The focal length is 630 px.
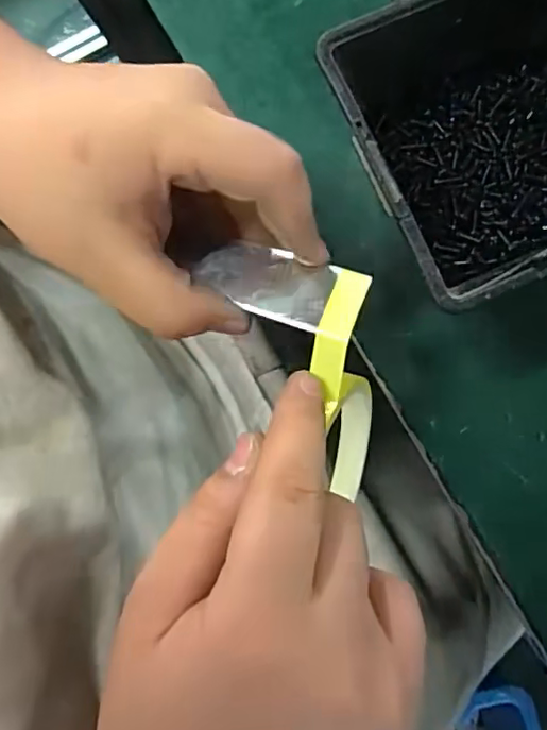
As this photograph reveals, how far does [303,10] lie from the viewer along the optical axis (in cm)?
28.5

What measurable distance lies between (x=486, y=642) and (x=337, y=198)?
0.324m

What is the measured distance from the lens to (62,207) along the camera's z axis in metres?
0.208

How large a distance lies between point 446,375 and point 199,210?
127 mm

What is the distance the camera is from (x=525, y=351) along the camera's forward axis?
0.878 ft

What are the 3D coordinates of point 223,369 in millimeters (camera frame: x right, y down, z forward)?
(-28, -2, 398)

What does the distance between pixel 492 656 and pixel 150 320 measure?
0.363 m

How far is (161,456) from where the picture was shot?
304mm

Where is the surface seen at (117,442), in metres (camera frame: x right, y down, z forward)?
(-0.065, 0.029, 0.291)

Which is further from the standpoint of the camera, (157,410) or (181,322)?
(157,410)

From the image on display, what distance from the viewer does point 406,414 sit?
27.8 cm

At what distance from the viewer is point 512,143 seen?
0.260 metres

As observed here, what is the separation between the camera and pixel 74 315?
12.05 inches

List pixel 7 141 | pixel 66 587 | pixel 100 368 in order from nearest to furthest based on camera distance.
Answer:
1. pixel 7 141
2. pixel 66 587
3. pixel 100 368

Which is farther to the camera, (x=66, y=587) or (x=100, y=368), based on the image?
(x=100, y=368)

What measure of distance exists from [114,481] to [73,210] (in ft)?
0.414

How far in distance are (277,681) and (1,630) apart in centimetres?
10.1

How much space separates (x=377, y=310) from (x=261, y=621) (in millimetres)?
144

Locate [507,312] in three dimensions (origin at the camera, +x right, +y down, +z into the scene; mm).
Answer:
(103, -24, 267)

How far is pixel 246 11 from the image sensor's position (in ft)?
0.946

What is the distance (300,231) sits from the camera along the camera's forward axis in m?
0.208

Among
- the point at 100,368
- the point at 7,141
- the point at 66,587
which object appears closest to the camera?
the point at 7,141

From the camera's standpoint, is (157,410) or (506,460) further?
(157,410)
